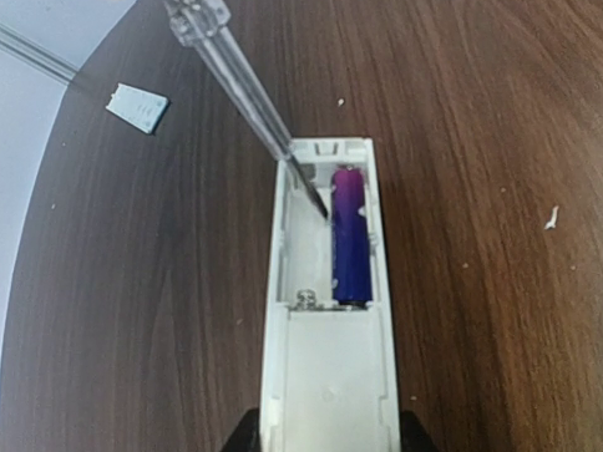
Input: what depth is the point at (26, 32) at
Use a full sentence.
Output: The point at (26, 32) has a depth from the camera of 607 mm.
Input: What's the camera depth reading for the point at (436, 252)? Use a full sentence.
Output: The picture puts the point at (436, 252) at a depth of 121 mm.
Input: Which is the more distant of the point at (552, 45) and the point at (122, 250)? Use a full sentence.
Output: Between the point at (122, 250) and the point at (552, 45), the one that lies farther from the camera is the point at (122, 250).
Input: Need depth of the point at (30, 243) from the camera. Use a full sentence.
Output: The point at (30, 243) has a depth from the camera of 463 mm.
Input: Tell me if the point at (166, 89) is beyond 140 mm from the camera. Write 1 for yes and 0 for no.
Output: 1
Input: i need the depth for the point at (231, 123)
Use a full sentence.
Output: By my estimate, the point at (231, 123) is 219 mm from the camera.
